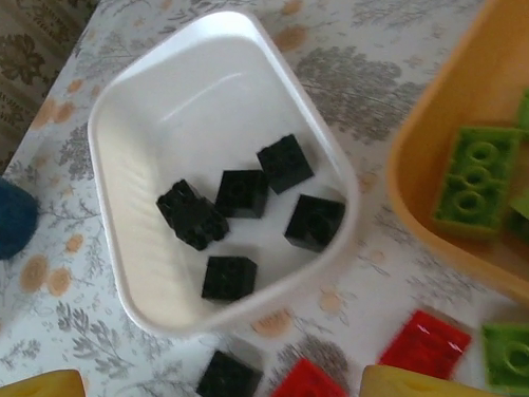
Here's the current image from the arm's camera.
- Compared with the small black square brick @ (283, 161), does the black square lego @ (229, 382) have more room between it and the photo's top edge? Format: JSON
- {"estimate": "yes"}
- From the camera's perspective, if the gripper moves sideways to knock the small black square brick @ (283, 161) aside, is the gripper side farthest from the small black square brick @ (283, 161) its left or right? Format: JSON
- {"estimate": "left"}
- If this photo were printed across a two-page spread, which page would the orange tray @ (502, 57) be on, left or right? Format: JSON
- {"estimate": "right"}
